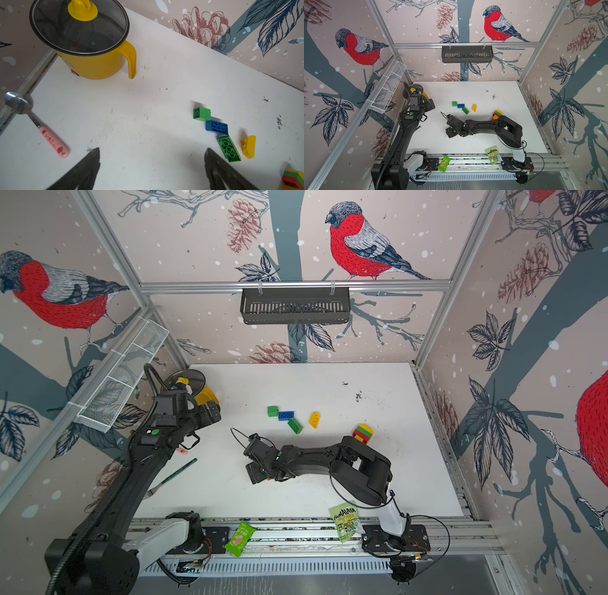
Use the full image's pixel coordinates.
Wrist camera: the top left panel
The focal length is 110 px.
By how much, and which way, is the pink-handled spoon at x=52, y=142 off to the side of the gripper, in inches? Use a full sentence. The lateral shift required before the jaws line up with the pink-handled spoon at x=52, y=142 is 8.1 inches left.
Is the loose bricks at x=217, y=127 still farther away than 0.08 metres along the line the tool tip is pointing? yep
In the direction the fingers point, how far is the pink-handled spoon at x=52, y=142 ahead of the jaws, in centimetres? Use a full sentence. Measured along the approach axis, the fingertips are short of the pink-handled spoon at x=52, y=142 by 9.3 centimetres.
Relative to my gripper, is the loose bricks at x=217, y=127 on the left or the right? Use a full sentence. To bring the tool in line with the loose bricks at x=217, y=127, nudge it right.
